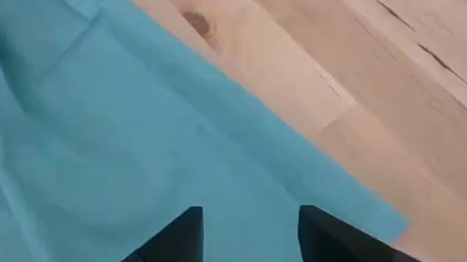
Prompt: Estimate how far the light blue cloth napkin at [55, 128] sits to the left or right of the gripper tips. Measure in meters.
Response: left: 0.113 m

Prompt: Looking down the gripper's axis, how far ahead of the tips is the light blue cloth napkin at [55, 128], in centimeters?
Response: 12.3 cm

